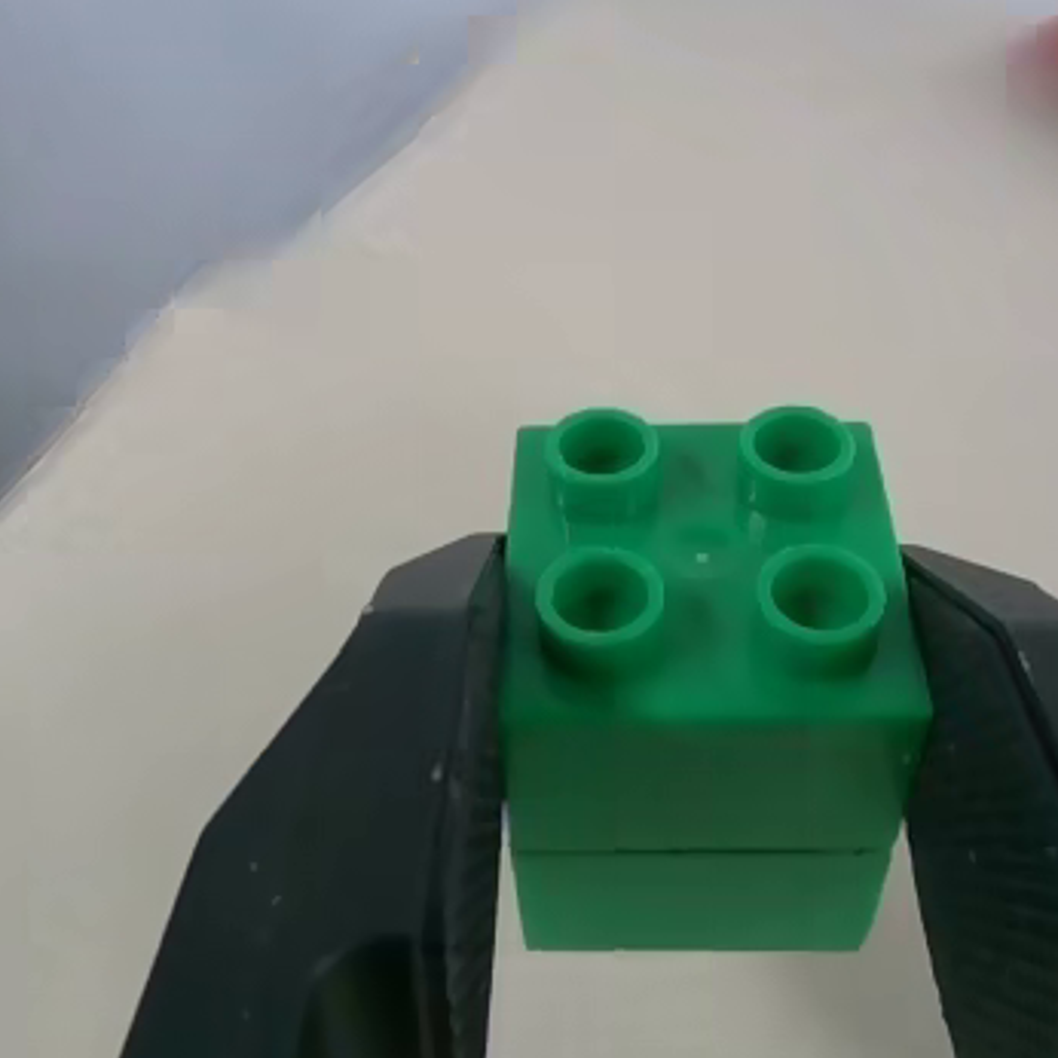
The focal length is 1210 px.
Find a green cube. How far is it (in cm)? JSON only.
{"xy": [701, 683], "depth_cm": 8.8}
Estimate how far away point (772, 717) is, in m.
0.09
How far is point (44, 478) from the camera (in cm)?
21.8
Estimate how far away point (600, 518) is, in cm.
9.9
